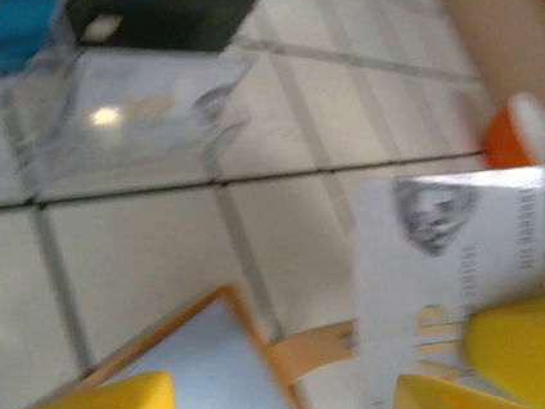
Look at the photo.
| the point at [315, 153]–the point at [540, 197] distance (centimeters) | 22.3 |
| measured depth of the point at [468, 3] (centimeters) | 70.6 |
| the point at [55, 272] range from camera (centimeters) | 20.2 |
